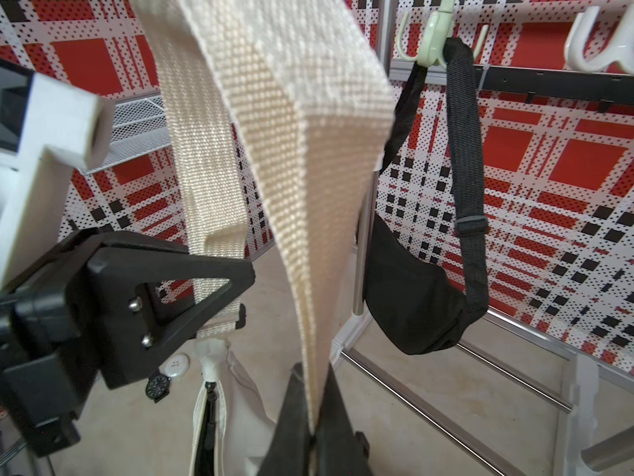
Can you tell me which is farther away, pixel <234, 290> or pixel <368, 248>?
pixel <368, 248>
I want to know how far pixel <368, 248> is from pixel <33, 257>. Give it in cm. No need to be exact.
41
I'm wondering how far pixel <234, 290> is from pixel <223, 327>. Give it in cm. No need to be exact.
3
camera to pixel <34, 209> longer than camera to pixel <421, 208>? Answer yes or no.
No.
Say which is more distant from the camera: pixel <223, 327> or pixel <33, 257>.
pixel <223, 327>
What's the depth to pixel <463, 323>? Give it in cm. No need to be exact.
33
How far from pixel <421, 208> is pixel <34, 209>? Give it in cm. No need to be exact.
67
